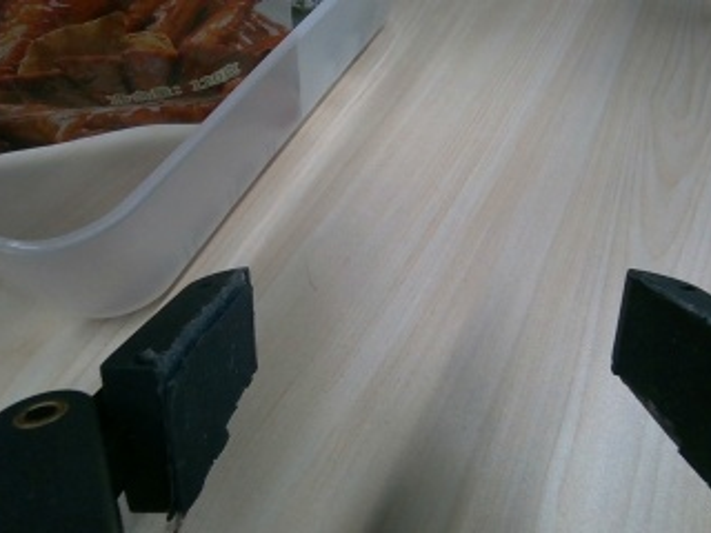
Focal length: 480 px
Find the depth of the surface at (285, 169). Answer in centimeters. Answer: I'd say 19.7 centimeters.
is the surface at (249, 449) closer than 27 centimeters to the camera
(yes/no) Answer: Yes.
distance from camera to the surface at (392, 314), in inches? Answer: The camera is 6.4 inches from the surface at (392, 314).
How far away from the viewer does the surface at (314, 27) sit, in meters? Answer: The surface at (314, 27) sits about 0.169 meters away.
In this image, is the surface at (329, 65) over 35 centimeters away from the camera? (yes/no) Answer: No.
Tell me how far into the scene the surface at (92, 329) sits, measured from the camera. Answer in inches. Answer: 6.2 inches, roughly.
